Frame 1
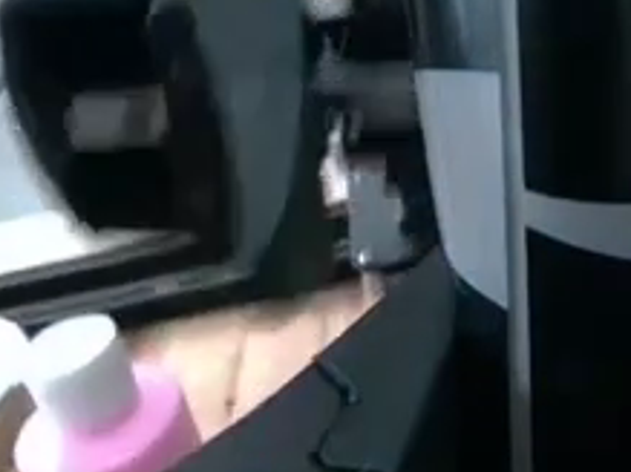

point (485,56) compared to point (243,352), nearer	point (485,56)
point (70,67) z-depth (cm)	20.0
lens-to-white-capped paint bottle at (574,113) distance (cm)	7.5
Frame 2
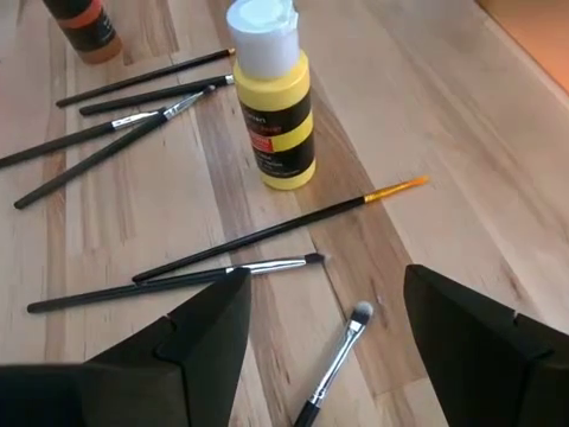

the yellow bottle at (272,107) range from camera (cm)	16.7
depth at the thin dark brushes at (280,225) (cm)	20.8
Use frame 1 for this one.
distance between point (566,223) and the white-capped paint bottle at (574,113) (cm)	0.9
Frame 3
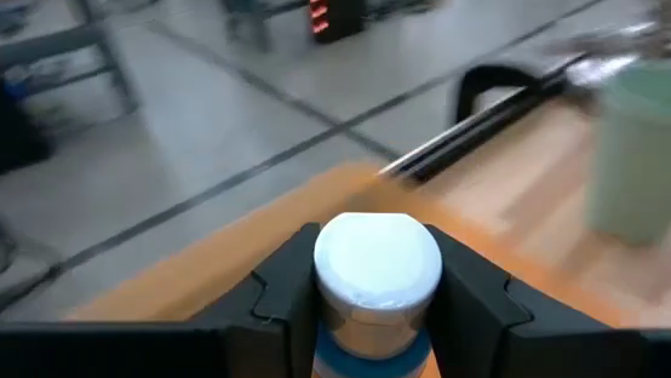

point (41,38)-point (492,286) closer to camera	point (492,286)
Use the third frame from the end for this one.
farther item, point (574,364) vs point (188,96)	point (188,96)
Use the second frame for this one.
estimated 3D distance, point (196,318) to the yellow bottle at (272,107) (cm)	11.5
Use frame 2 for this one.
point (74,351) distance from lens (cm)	18.9
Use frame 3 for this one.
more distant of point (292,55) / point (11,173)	point (292,55)
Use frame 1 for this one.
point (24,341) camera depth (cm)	56.3
